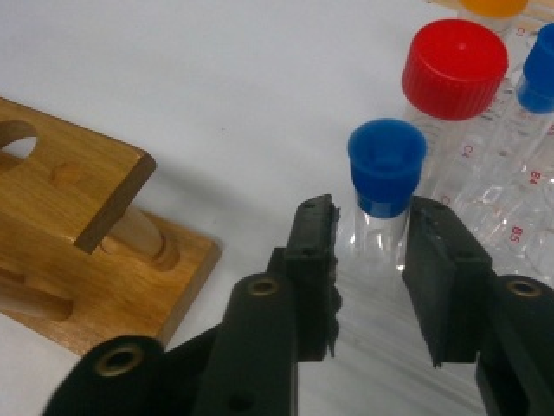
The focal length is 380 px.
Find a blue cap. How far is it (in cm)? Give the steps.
Position in the image: (386, 148)
Edge pixels: (352, 169), (419, 169)
Size in pixels = 419 − 352 = 67 px
Actual size ≈ 1.2 cm
Distance = focal length × actual size ÷ size in pixels = 380 × 1.2 ÷ 67 = 6.8 cm
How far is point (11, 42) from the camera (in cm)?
27.5
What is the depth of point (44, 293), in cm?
15.2
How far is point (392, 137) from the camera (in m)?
0.069
